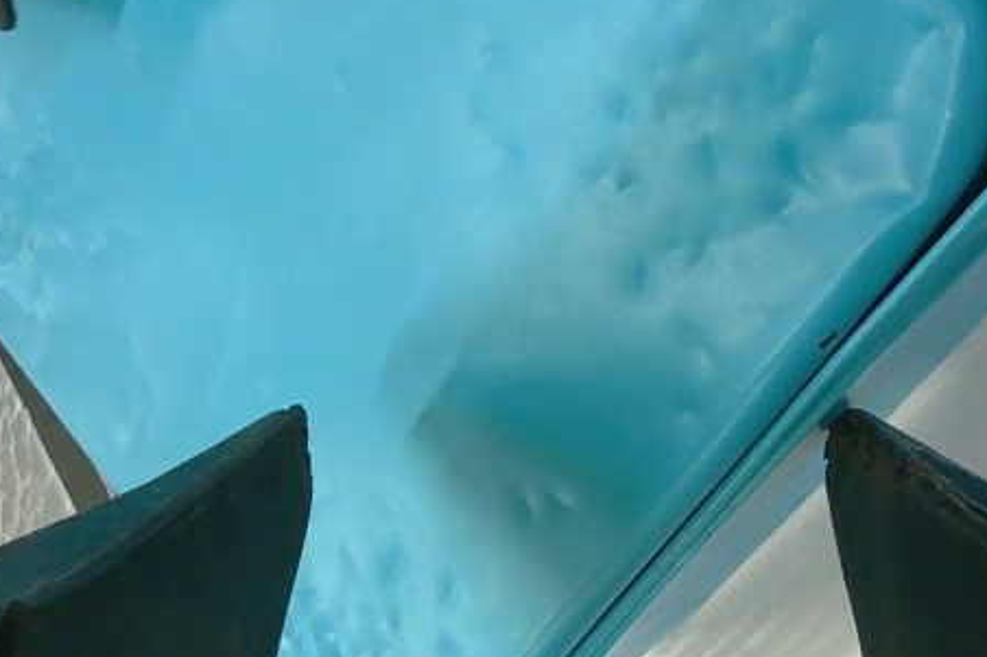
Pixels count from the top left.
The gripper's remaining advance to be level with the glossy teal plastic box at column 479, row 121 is 2.7 cm.
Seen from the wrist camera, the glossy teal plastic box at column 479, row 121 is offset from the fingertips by 1.2 cm left.
